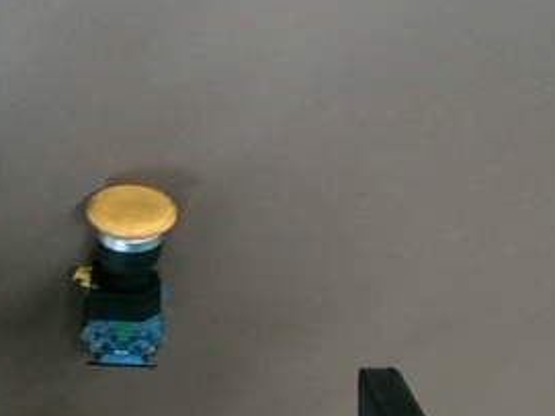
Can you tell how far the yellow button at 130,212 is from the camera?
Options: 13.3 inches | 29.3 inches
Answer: 13.3 inches
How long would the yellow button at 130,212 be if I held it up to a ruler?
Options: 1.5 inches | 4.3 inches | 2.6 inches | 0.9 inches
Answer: 1.5 inches
